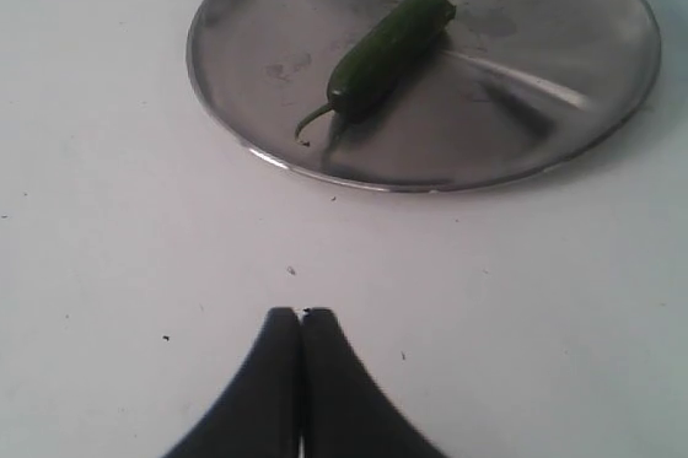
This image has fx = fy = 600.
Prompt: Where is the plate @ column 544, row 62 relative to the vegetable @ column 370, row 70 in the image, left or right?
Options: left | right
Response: right

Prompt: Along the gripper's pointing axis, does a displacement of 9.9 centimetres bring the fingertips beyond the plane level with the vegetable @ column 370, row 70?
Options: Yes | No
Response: No

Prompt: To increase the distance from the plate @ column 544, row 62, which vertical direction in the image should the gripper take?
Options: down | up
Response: down

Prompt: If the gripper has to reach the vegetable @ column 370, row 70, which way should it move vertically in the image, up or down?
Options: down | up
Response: up

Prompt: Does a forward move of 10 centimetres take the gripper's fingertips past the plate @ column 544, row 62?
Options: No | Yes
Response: No

